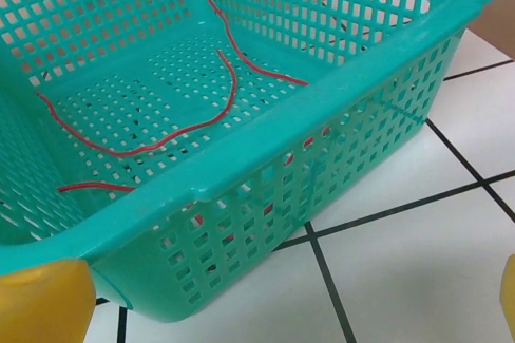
I need the offset from my fingertips to the teal basket at (267, 153) along my own left/right, up/down and forward/back axes. (in cm) No need to be exact.
=> left by 1 cm, up by 1 cm, forward by 4 cm
